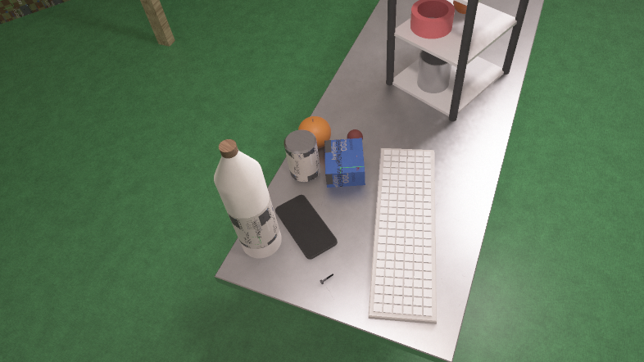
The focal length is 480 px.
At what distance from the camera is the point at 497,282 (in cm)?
185.3

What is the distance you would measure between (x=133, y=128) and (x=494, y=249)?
6.174ft

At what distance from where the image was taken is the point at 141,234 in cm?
214.2

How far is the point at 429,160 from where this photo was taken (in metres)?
1.141

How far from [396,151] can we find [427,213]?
0.192 metres

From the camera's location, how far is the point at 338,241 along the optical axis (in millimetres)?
1048

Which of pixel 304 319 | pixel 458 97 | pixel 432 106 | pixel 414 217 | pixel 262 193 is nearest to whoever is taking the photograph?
pixel 262 193

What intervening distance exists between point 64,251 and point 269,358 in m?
1.049

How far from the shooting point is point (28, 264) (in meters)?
2.098

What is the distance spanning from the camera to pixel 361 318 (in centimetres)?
93.6

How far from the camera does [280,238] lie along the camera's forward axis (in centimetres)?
105.2

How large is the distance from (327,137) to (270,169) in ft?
3.797

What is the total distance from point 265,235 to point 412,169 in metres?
0.386

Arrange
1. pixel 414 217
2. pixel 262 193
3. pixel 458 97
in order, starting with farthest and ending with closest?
pixel 458 97, pixel 414 217, pixel 262 193

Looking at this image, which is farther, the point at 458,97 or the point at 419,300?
the point at 458,97

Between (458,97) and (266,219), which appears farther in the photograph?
(458,97)

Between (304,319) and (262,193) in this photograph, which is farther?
(304,319)

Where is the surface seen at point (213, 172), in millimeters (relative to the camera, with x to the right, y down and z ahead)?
(-519, -41, 2328)

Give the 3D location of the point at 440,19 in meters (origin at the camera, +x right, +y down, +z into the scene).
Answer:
(0.283, -0.387, 1.150)

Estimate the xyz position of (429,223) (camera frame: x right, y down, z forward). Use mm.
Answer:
(232, 91, 1035)

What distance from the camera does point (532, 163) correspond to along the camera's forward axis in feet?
7.190

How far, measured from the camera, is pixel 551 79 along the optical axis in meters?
2.519

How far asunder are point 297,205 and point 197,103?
1.721m
